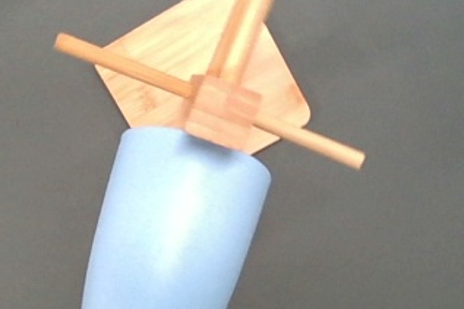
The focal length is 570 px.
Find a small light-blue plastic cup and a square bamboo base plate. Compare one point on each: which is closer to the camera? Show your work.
Small light-blue plastic cup: pixel (183, 196), depth ~ 24.9 cm
Square bamboo base plate: pixel (177, 41), depth ~ 54.5 cm
Compare the depths: 24.9 < 54.5
Answer: small light-blue plastic cup
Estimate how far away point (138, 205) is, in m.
0.253
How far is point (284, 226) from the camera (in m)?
0.582
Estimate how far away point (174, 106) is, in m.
0.556
